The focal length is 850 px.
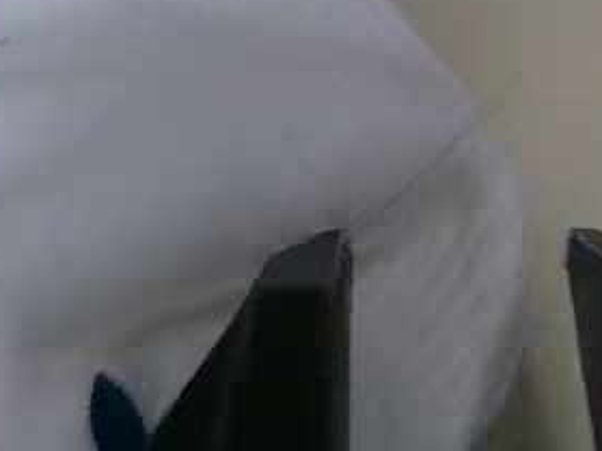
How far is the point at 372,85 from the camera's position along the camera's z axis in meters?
0.113

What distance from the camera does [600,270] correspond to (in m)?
0.087

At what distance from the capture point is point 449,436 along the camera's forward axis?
0.354ft

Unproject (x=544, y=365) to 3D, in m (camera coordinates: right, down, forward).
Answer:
(0.033, 0.019, 0.116)

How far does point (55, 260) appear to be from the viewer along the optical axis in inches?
3.93

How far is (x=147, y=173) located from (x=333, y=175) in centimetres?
2.2

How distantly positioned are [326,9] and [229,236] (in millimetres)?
48

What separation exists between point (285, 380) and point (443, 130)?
0.052 metres

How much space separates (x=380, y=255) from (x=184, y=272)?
2.5cm

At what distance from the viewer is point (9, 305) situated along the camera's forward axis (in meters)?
0.100

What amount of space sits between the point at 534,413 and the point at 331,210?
0.130ft

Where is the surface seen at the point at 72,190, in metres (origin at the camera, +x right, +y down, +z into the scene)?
(-0.027, -0.004, 0.103)

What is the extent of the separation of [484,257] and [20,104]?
6.3 centimetres

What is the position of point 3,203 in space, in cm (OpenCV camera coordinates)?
(-3.5, -0.3, 10.5)

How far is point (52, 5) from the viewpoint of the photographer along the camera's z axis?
0.129 m

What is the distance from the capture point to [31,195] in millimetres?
105

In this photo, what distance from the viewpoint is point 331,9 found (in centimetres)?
13.2

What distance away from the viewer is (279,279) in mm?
81
